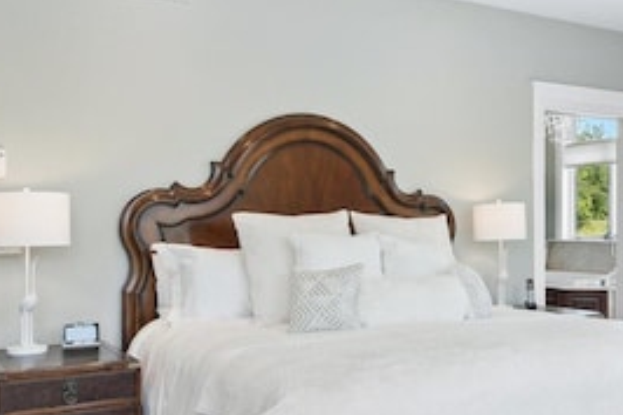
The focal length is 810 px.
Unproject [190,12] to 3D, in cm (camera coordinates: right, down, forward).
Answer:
(-59, -98, 437)

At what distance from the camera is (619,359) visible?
2681mm

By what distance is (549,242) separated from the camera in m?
8.27

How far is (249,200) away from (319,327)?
4.00 ft

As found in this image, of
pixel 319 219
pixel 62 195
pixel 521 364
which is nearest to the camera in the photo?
pixel 521 364

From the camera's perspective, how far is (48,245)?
3677mm

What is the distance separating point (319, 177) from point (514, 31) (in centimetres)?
179

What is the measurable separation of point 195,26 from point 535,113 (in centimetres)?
233

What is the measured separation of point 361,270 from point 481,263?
1.79 m

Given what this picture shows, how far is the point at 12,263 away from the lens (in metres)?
3.99

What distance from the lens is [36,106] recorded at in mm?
4052

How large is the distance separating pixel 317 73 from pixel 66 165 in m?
1.42

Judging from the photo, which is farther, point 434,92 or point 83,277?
point 434,92

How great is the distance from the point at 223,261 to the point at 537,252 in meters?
2.36

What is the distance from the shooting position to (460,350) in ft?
8.94

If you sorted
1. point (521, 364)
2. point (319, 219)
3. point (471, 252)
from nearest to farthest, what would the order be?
point (521, 364) < point (319, 219) < point (471, 252)

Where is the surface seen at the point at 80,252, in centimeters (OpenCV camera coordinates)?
(-107, 22, 411)

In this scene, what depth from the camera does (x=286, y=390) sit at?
7.74ft

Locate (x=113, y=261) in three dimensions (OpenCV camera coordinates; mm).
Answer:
(-933, 269, 4171)

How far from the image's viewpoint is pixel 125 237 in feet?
13.7

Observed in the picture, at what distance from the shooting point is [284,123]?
4.55 meters

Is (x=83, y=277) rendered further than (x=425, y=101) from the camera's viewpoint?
No
